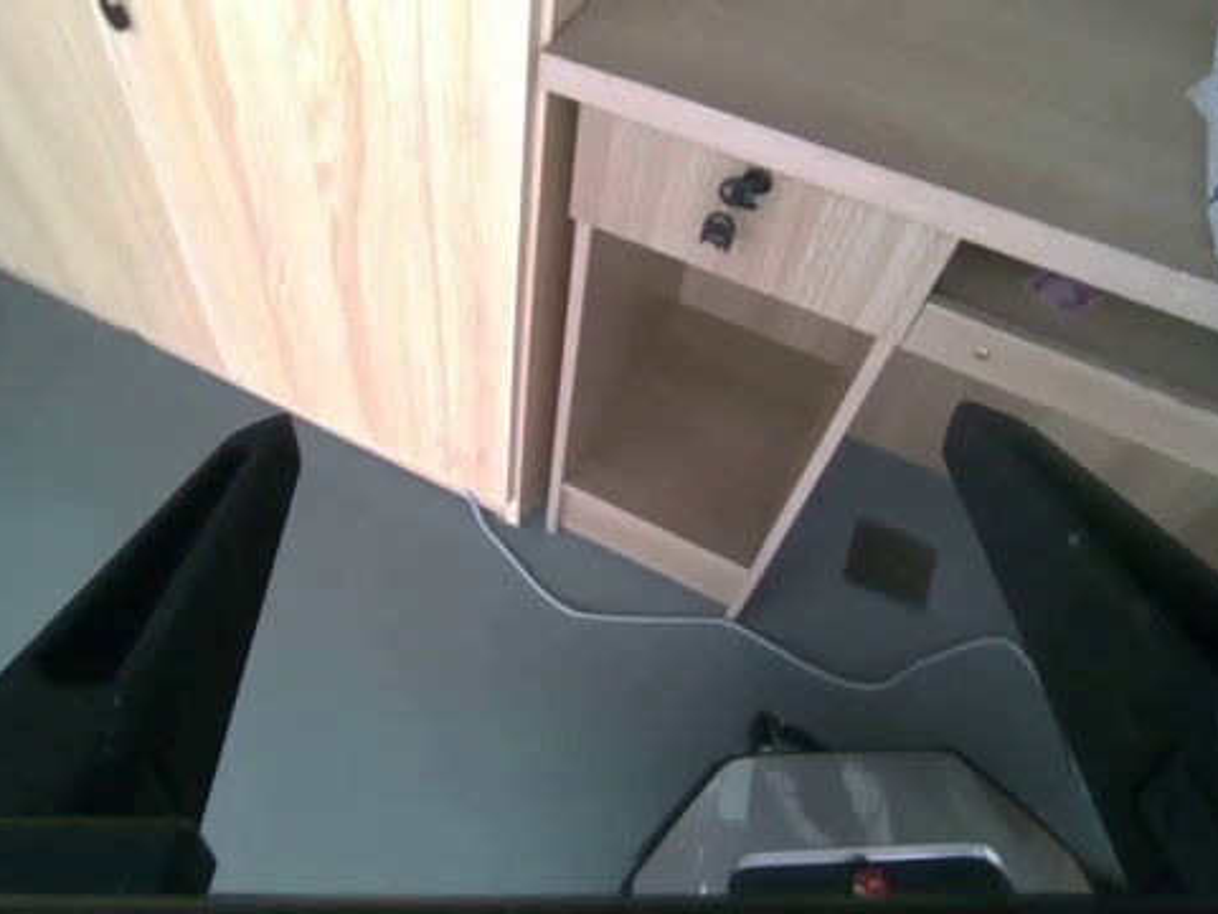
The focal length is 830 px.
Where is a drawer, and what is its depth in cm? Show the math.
Position in the image: (825, 252)
Opposite edges: (576, 162), (915, 286)
Apparent size = sqrt((915 - 576)^2 + (286 - 162)^2) = 361 px
True size: about 26.2 cm
Distance from the camera = focal length * true size / apparent size = 830 * 26.2 / 361 = 60.2 cm
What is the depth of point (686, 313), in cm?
117.8
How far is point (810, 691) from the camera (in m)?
1.02
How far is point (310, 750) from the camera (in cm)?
95.4
